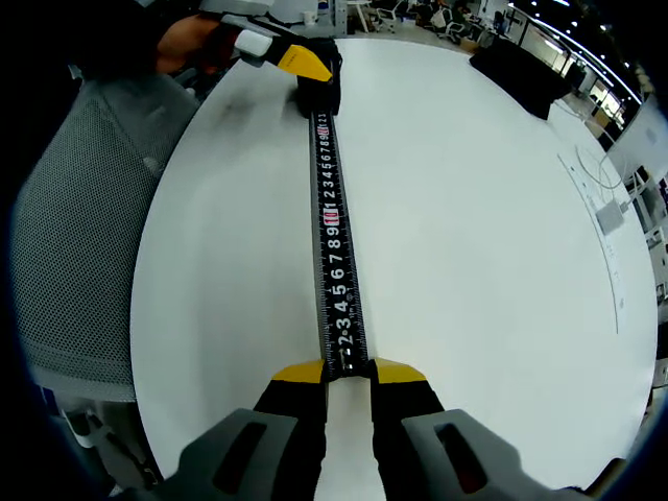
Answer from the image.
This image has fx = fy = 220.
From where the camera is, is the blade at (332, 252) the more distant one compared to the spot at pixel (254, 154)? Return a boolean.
False

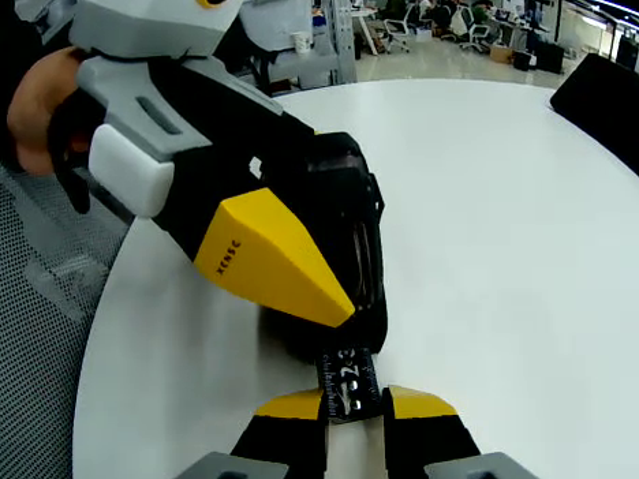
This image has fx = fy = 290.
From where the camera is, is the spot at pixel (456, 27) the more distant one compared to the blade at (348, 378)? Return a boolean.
True

